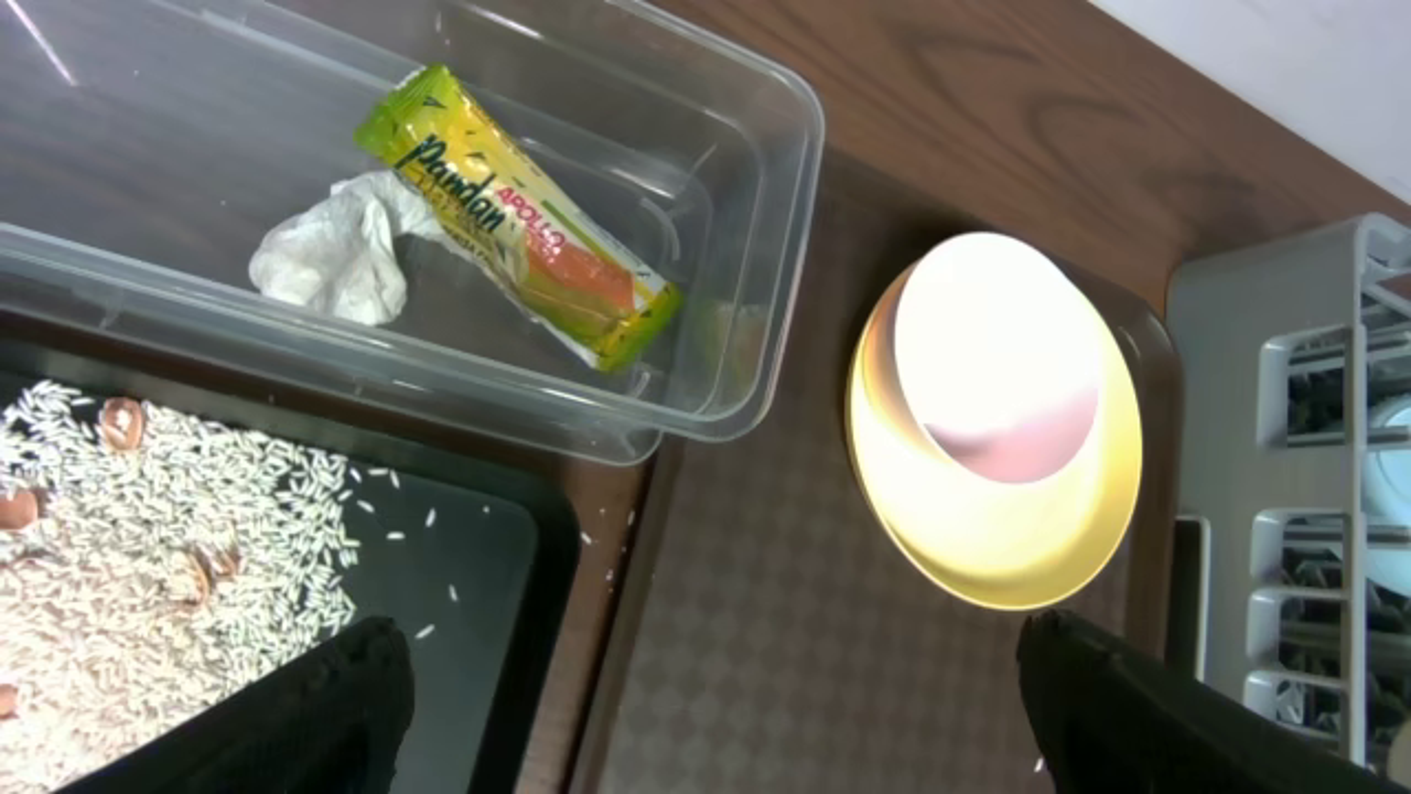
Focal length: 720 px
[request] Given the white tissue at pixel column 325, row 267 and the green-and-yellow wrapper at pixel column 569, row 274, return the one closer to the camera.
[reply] white tissue
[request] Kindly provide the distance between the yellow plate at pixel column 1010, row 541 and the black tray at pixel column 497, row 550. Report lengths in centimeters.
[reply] 25.7
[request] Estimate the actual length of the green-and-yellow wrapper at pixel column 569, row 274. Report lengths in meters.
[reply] 0.133
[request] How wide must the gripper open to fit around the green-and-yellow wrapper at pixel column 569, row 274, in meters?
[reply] 0.042
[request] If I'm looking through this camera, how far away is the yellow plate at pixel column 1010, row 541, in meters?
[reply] 0.373
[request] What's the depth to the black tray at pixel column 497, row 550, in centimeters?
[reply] 28.7
